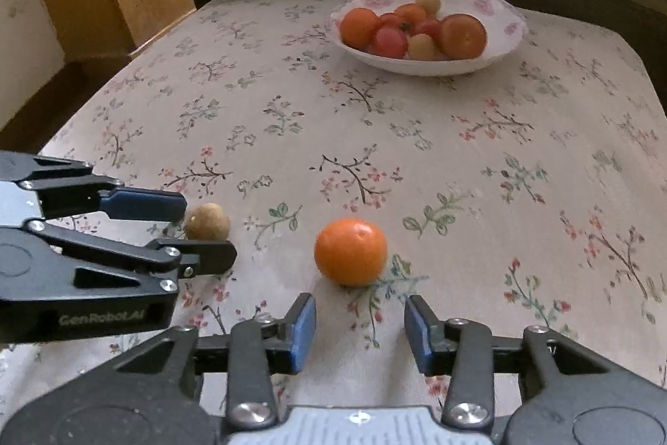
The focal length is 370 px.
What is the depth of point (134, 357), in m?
0.070
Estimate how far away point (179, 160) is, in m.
0.256
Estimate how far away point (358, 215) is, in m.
0.210
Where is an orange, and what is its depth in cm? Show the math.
Location: (351, 251)
Opposite edges: (314, 253), (387, 253)
Apparent span = 387 - 314 = 73 px
Real span ≈ 3.4 cm
Depth = focal length × real span / apparent span = 370 × 3.4 / 73 = 17.2 cm
